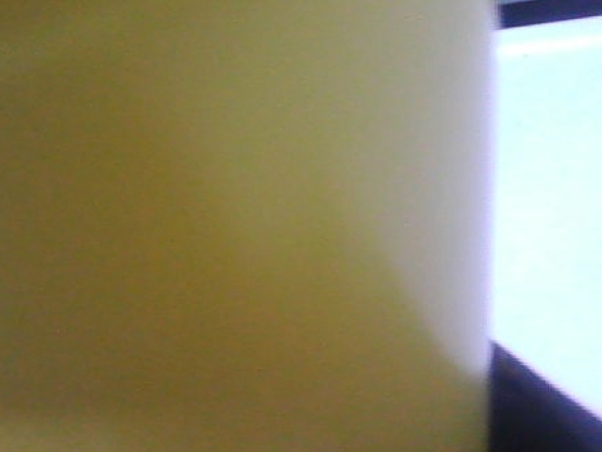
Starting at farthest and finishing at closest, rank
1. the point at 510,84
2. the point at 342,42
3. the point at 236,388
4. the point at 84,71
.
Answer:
the point at 510,84
the point at 342,42
the point at 84,71
the point at 236,388

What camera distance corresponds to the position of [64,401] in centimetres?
7.9

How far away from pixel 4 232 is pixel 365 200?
61 mm

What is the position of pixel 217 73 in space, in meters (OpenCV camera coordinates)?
(-0.013, -0.023, 0.101)

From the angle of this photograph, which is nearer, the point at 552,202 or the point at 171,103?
the point at 171,103

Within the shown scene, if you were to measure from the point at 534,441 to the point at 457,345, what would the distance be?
6.3 cm

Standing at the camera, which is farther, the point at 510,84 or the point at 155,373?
the point at 510,84

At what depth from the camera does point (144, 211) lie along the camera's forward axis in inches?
3.47

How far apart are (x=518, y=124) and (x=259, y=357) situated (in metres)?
0.199

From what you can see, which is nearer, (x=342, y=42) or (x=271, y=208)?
(x=271, y=208)

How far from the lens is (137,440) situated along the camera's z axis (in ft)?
0.270

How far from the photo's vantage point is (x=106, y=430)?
0.077 meters

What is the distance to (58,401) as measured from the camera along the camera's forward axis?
0.260 feet

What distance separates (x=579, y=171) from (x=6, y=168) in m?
0.189

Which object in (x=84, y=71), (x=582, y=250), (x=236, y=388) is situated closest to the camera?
(x=236, y=388)

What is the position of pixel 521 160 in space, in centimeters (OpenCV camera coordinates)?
(7.6, -2.3, 23.7)

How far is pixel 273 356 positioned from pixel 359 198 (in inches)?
1.75

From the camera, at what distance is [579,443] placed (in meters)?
0.067

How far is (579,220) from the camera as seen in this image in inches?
8.31

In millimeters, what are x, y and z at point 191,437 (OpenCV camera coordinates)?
(-14, 27, 84)

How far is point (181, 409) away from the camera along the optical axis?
0.294 feet

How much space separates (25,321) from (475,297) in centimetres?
11.9

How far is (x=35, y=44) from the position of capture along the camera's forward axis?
0.105 meters
